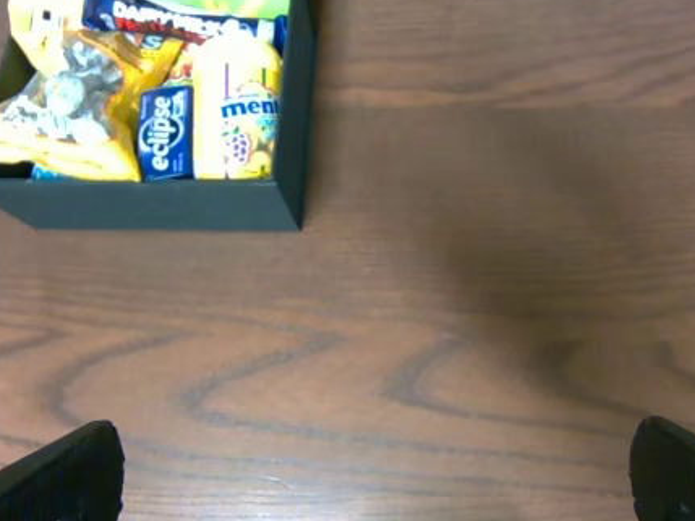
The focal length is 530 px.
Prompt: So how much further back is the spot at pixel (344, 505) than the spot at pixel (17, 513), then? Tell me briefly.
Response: Just about 0.25 metres.

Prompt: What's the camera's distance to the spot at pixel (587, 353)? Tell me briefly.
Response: 0.33 metres or so.

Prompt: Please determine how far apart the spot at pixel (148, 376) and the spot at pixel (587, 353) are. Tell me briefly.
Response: Just about 0.29 metres.

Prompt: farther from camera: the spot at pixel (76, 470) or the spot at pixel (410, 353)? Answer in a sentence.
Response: The spot at pixel (410, 353), it's more distant.

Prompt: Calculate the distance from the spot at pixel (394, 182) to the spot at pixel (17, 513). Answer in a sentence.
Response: The distance is about 0.34 metres.

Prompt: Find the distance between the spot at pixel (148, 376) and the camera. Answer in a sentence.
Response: The camera is 0.36 metres from the spot at pixel (148, 376).

